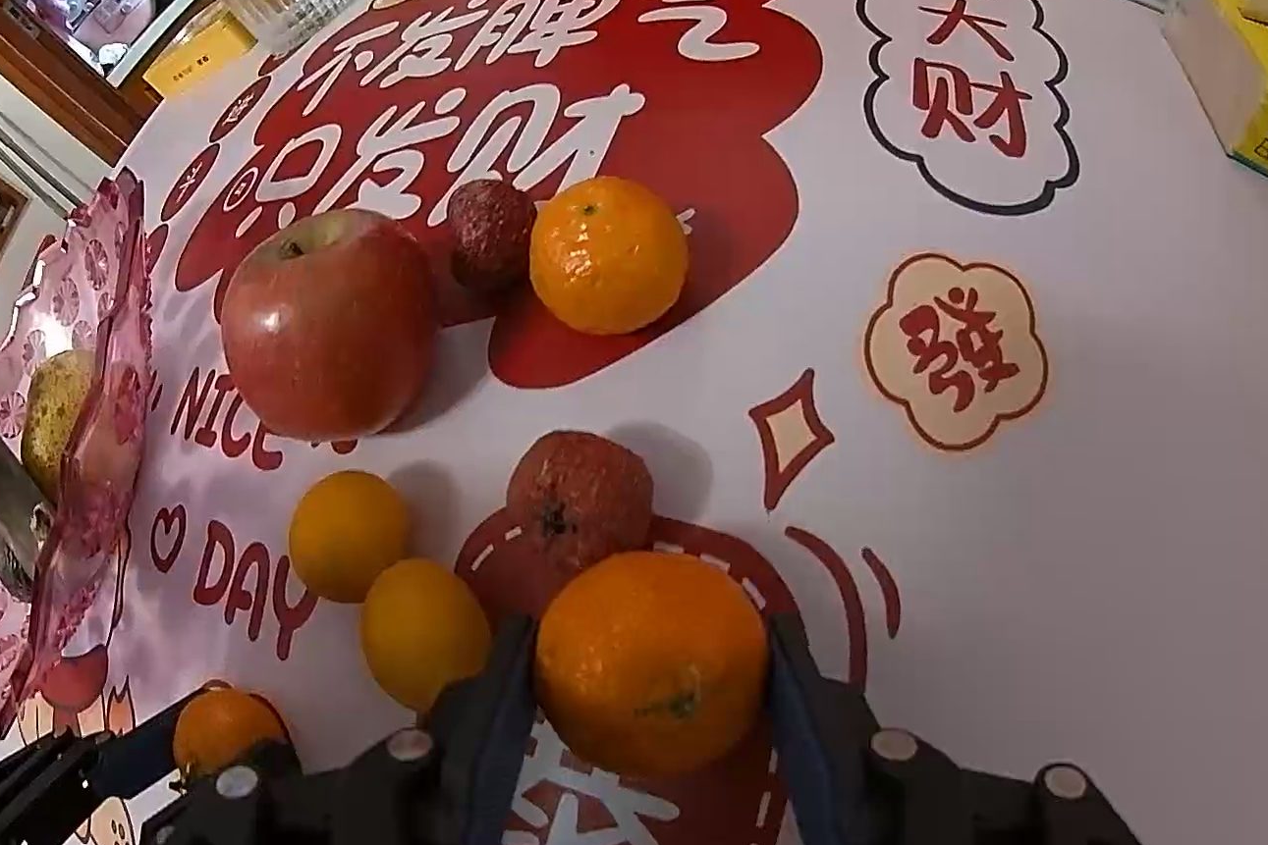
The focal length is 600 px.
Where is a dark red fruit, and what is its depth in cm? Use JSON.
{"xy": [578, 495], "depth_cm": 12.1}
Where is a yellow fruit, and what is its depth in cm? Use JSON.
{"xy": [350, 517], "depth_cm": 13.3}
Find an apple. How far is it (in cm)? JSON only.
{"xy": [328, 309], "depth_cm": 12.5}
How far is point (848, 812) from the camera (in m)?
0.07
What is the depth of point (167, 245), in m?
0.26
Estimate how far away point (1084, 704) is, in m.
0.11
